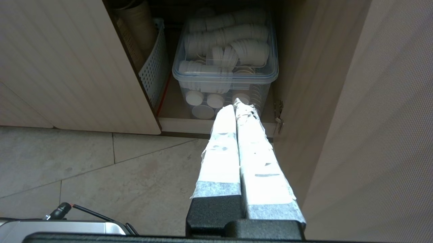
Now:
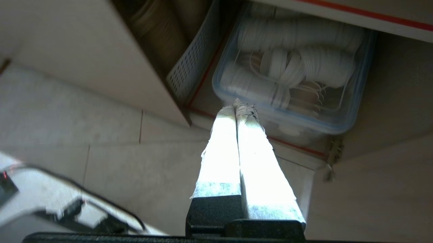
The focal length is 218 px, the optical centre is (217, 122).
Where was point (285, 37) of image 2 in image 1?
[217, 39]
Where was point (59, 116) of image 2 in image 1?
[23, 162]
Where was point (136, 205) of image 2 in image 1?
[122, 220]
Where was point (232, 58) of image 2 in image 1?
[183, 59]
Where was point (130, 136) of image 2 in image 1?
[104, 160]
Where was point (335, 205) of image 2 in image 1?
[289, 135]
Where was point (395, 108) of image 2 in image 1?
[294, 48]
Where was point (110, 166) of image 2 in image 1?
[87, 193]
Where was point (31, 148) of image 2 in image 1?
out of view
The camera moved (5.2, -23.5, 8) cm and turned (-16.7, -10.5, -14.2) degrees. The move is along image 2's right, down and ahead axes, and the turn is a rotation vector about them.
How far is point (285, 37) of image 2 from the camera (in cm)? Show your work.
Match in image 1: (217, 39)
Lens distortion: small
Corrected for the turn = (217, 39) rotated by (16.7, 10.5, 14.2) degrees = (295, -40)
Disparity in y = -40 − 37 = -77 px
Pixels from centre = -40 − 122 = -162 px
Depth = (focal length × move down − pixels from centre × move ahead) ÷ disparity = (218 × (-23.5) − (-162) × 8) ÷ (-77) = (-5123 − (-1296)) ÷ (-77) = -3827 ÷ (-77) = 49.7 cm
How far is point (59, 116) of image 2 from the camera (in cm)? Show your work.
Match in image 1: (23, 162)
Lens distortion: small
Corrected for the turn = (23, 162) rotated by (16.7, 10.5, 14.2) degrees = (86, 58)
Disparity in y = 58 − 116 = -58 px
Pixels from centre = 58 − 122 = -64 px
Depth = (focal length × move down − pixels from centre × move ahead) ÷ disparity = (218 × (-23.5) − (-64) × 8) ÷ (-58) = (-5123 − (-512)) ÷ (-58) = -4611 ÷ (-58) = 79.5 cm
